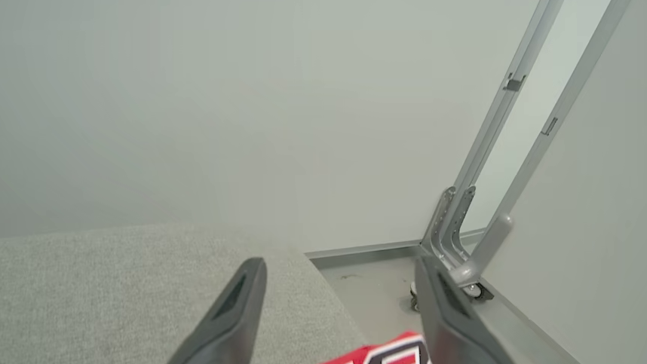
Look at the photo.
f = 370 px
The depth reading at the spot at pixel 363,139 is 695 mm.
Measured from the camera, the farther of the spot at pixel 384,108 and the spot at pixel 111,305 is the spot at pixel 384,108.
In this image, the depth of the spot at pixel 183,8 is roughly 491 mm.
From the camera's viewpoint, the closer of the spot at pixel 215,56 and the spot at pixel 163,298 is the spot at pixel 163,298.
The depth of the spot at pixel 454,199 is 866 mm.
